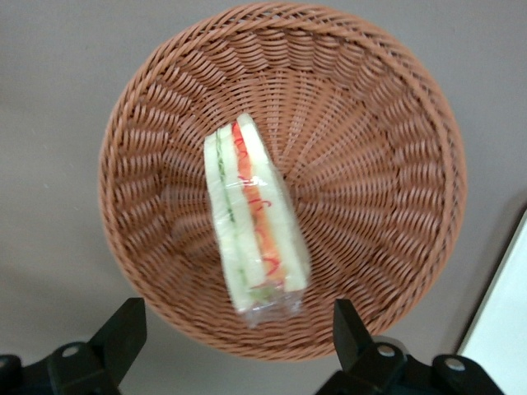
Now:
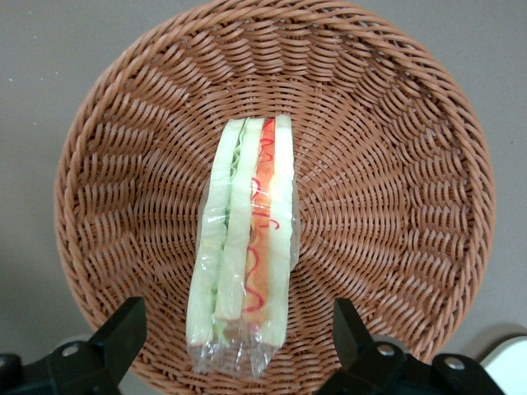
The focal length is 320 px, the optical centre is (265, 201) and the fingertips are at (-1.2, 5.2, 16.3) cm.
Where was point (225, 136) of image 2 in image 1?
[206, 152]
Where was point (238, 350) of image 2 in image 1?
[274, 303]
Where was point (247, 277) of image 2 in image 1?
[261, 251]
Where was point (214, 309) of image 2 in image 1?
[245, 282]
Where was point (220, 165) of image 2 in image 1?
[211, 177]
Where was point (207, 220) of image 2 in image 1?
[218, 223]
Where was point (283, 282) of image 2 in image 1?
[287, 243]
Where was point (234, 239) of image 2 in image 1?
[241, 228]
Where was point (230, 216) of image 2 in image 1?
[233, 212]
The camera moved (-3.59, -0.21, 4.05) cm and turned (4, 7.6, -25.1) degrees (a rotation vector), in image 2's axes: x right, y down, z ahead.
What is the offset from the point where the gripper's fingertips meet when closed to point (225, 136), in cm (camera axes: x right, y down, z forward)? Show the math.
In image 1: (206, 152)
Lens distortion: small
Without the rotation = (206, 152) rotated by (-4, -7.6, 25.1) degrees = (185, 143)
Shift in x = 185 − 225 = -40 px
Pixels from centre = 185 − 265 = -80 px
Depth = (focal length × move right − pixels from centre × move ahead) / shift = (320 × (-3.59) − (-80) × 4.05) / (-40) = (-1148.8 − (-324)) / (-40) = -824.8 / (-40) = 20.6 cm
Right of the camera = (x − centre x) × depth / focal length = (225 − 265) × 20.6 / 320 = -2.6 cm
Down from the camera = (y − centre y) × depth / focal length = (136 − 201) × 20.6 / 320 = -4.2 cm
From the fingertips = (right, down, depth) − fingertips = (-2.6, -4.2, 20.6) − (-1.2, 5.2, 16.3) = (-1.4, -9.4, 4.3) cm
Would closing now pinch that exact spot? no
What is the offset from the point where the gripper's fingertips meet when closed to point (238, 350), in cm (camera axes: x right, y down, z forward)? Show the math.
In image 1: (274, 303)
Lens distortion: small
Without the rotation = (274, 303) rotated by (-4, -7.6, 25.1) degrees = (181, 314)
Shift in x = 181 − 238 = -57 px
Pixels from centre = 181 − 265 = -84 px
Depth = (focal length × move right − pixels from centre × move ahead) / shift = (320 × (-3.59) − (-84) × 4.05) / (-57) = (-1148.8 − (-340.2)) / (-57) = -808.6 / (-57) = 14.2 cm
Right of the camera = (x − centre x) × depth / focal length = (238 − 265) × 14.2 / 320 = -1.2 cm
Down from the camera = (y − centre y) × depth / focal length = (350 − 201) × 14.2 / 320 = 6.6 cm
From the fingertips = (right, down, depth) − fingertips = (-1.2, 6.6, 14.2) − (-1.2, 5.2, 16.3) = (0.0, 1.4, -2.1) cm
Would closing now pinch that exact spot? maybe
